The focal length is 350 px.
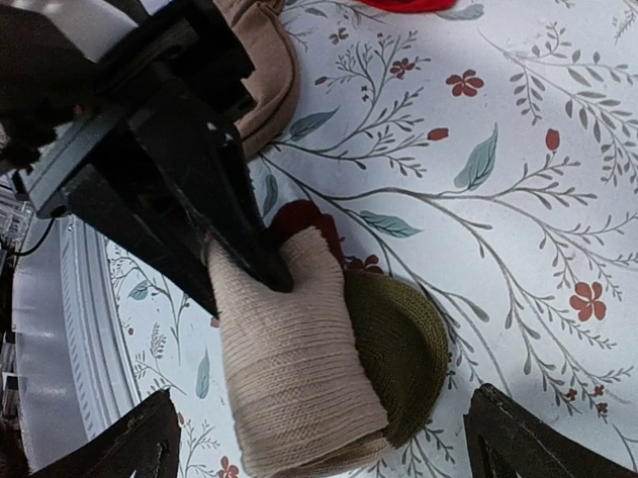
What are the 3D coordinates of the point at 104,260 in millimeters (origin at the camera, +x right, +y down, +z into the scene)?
(-207, 21, 289)

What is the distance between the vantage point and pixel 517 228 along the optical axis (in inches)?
4.38

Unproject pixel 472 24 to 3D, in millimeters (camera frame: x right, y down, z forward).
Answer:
(78, -108, 139)

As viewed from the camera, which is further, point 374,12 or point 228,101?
point 374,12

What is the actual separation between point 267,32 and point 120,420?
24.8 centimetres

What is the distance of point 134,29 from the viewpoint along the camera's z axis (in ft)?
0.280

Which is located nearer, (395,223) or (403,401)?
(403,401)

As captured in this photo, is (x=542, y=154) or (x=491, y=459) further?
(x=542, y=154)

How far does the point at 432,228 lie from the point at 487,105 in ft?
0.196

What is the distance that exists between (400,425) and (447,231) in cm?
7.5

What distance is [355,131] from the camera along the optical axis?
0.531 ft

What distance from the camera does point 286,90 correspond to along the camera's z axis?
183mm

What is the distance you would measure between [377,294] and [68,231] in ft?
1.450

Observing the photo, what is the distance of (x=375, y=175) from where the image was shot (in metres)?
0.150

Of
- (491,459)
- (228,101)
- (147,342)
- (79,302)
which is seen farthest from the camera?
(79,302)

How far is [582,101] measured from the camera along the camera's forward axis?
10.4 centimetres

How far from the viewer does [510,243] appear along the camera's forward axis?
0.112 metres

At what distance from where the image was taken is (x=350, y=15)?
0.188m

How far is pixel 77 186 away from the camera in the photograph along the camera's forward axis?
9.0cm

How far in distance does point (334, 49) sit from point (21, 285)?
2.629ft

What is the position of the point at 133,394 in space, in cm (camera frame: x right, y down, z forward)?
(-13.7, 11.6, 21.3)

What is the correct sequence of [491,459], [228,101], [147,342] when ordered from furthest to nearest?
[147,342], [228,101], [491,459]

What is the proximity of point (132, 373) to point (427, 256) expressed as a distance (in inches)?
8.80
